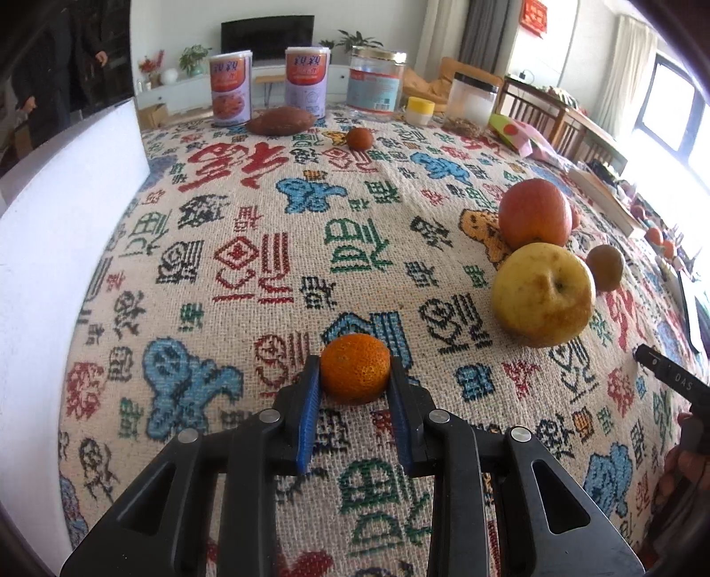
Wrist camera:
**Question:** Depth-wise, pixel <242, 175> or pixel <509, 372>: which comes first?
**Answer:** Pixel <509, 372>.

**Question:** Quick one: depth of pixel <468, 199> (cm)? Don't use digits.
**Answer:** Twenty-five centimetres.

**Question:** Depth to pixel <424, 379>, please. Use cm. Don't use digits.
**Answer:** Thirteen centimetres.

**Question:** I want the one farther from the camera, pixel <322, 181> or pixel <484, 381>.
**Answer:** Pixel <322, 181>.

